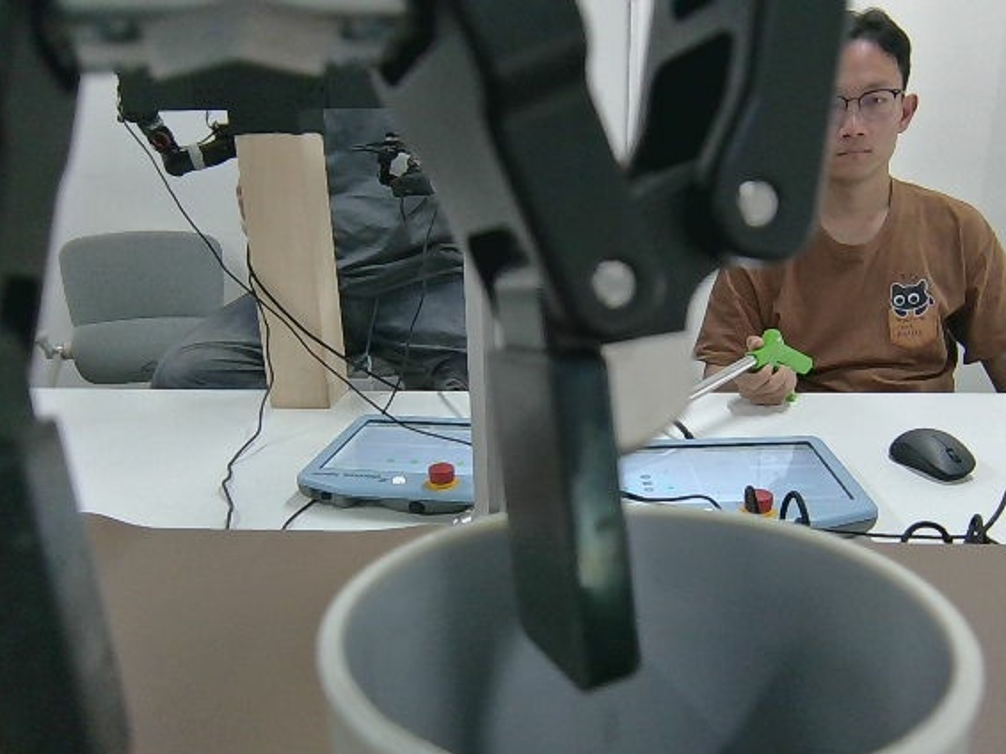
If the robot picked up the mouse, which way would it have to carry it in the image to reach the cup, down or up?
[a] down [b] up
a
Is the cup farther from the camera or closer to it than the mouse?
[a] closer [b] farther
a
